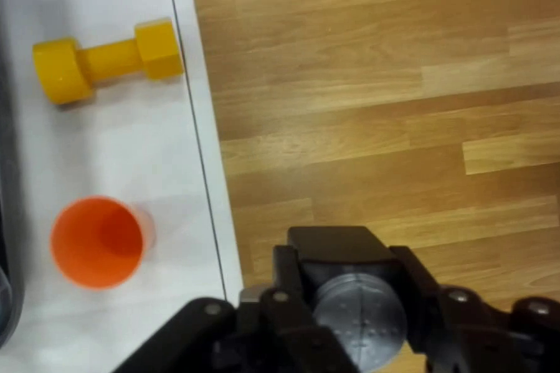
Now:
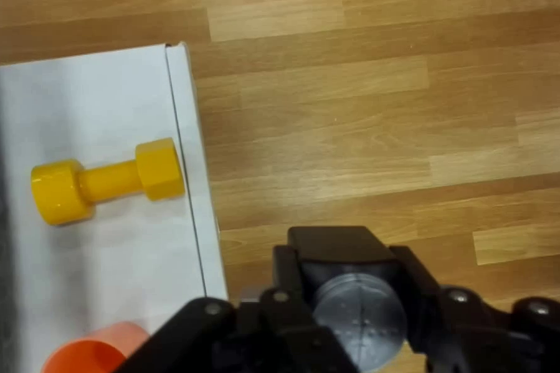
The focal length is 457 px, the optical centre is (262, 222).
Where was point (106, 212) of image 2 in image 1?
[107, 97]
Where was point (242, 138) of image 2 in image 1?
[237, 48]
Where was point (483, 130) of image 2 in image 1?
[475, 40]
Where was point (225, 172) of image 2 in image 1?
[223, 82]
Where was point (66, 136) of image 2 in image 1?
[64, 19]
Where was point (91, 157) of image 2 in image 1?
[91, 40]
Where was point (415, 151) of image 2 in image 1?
[408, 61]
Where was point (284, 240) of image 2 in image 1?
[279, 150]
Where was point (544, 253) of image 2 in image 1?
[531, 163]
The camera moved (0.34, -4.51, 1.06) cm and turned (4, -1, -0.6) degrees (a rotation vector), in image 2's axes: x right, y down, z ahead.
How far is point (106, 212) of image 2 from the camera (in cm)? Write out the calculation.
In image 1: (107, 97)
Lens distortion: small
Without the rotation = (107, 97) rotated by (-4, 1, 0.6) degrees = (119, 130)
Disparity in y = 130 − 212 = -82 px
Pixels from centre = 130 − 222 = -92 px
Depth = (focal length × move down − pixels from centre × move ahead) ÷ disparity = (457 × (-4.51) − (-92) × 1.06) ÷ (-82) = (-2061.07 − (-97.52)) ÷ (-82) = -1963.55 ÷ (-82) = 23.9 cm
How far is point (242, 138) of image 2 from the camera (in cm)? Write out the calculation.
In image 1: (237, 48)
Lens distortion: small
Without the rotation = (237, 48) rotated by (-4, 1, 0.6) degrees = (247, 84)
Disparity in y = 84 − 138 = -54 px
Pixels from centre = 84 − 222 = -138 px
Depth = (focal length × move down − pixels from centre × move ahead) ÷ disparity = (457 × (-4.51) − (-138) × 1.06) ÷ (-54) = (-2061.07 − (-146.28)) ÷ (-54) = -1914.79 ÷ (-54) = 35.5 cm
